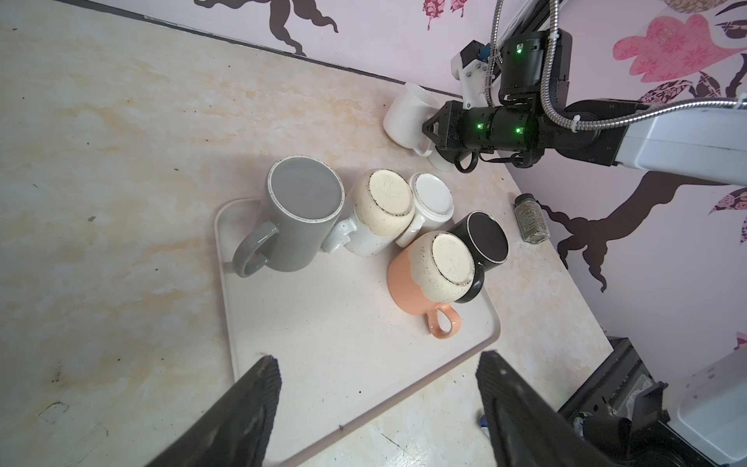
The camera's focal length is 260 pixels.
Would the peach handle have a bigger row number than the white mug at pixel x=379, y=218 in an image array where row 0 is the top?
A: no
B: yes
B

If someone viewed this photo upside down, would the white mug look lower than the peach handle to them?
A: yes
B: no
A

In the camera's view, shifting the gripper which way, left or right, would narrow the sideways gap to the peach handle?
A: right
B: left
A

